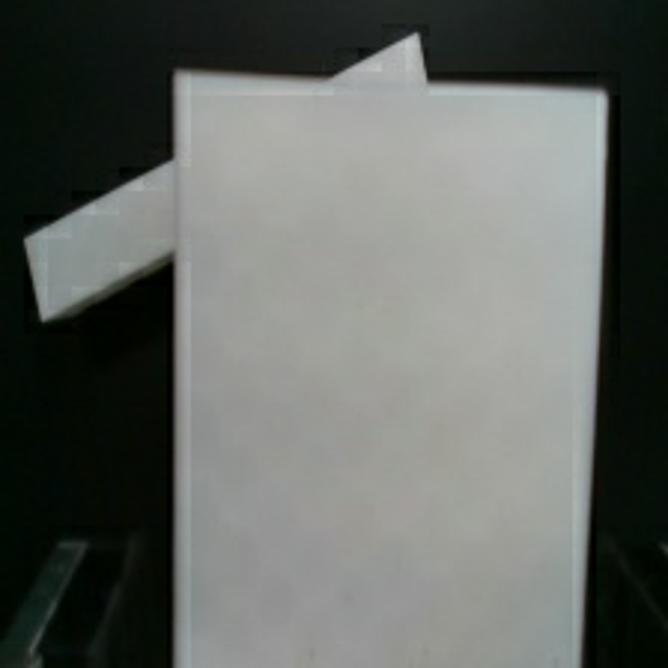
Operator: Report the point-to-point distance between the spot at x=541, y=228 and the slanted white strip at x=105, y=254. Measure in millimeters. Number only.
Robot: 179
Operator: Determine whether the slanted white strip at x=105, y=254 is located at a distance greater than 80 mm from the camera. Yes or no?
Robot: yes
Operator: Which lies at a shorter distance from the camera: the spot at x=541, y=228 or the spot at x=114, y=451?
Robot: spot at x=541, y=228
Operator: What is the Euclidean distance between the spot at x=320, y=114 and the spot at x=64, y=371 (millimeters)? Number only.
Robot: 204
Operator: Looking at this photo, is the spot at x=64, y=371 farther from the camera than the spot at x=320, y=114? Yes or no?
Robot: yes
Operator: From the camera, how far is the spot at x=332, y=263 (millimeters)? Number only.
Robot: 65
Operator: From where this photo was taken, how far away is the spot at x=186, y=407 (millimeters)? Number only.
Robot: 64
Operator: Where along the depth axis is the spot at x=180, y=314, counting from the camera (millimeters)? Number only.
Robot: 63
